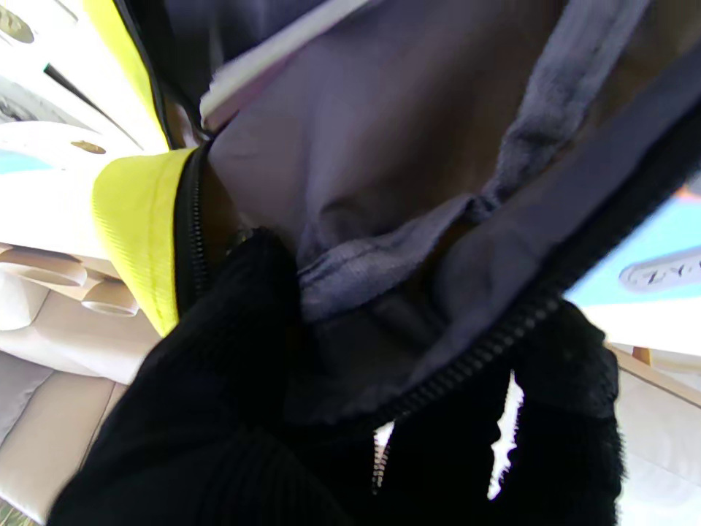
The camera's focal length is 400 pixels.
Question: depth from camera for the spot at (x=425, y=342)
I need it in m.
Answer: 0.09 m.

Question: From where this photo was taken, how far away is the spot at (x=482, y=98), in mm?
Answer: 107 mm.

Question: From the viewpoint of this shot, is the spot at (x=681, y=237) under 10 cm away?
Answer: No.

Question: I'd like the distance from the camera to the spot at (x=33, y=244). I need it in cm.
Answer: 68 cm.

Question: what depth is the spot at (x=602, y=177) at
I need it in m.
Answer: 0.07 m.

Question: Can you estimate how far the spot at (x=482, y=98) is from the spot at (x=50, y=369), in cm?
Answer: 86 cm.

